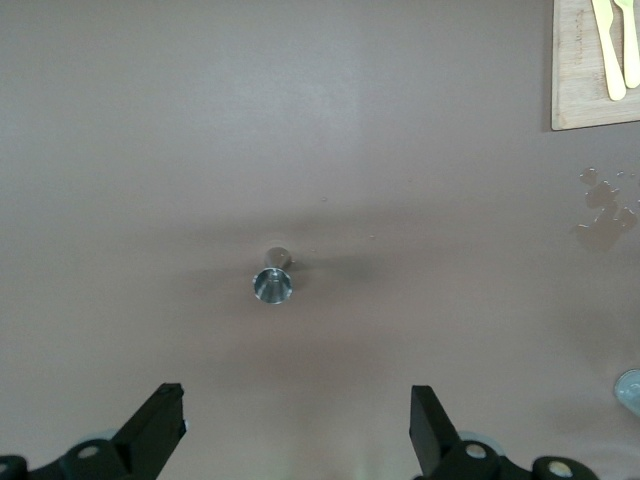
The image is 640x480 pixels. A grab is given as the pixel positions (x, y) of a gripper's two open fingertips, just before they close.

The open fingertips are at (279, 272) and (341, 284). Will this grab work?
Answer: No

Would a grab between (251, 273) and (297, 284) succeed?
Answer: Yes

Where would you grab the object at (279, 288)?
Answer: [[249, 274], [299, 283]]

